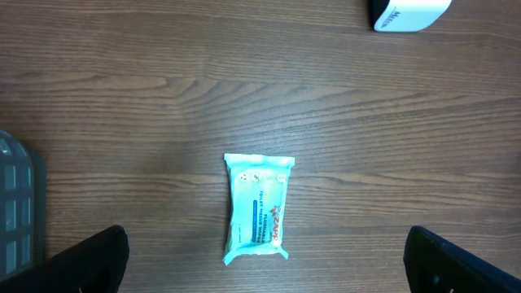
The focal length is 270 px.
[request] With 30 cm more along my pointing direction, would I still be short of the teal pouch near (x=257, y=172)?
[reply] No.
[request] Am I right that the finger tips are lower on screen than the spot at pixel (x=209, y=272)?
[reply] No.
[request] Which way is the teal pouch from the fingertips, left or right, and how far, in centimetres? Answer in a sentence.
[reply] The lateral move that lines the hand up with the teal pouch is 0.6 cm left.
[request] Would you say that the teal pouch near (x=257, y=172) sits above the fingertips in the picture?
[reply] Yes.
